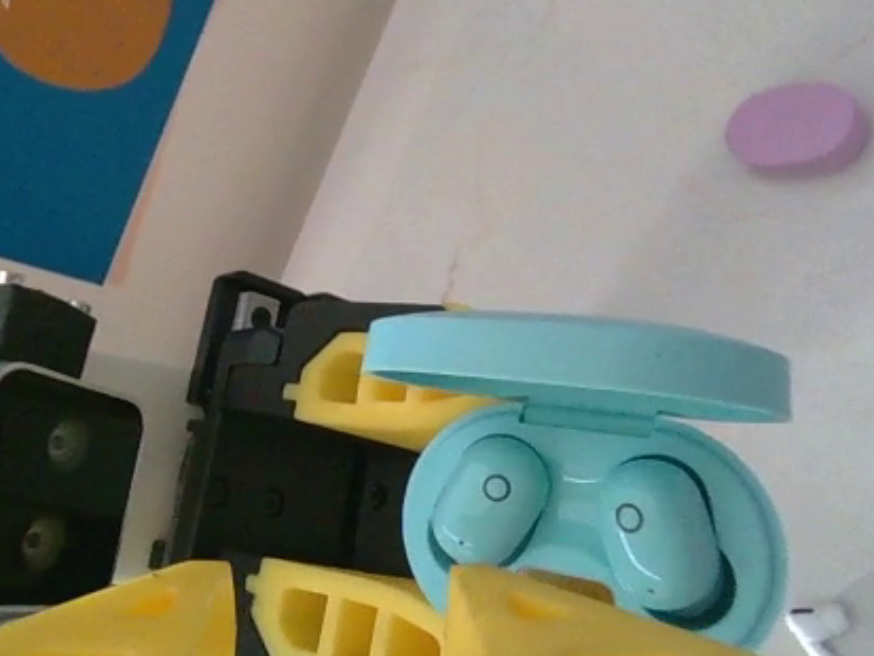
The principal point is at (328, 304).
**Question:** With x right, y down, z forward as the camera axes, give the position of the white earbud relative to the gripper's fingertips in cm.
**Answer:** [20.5, 10.4, 25.7]

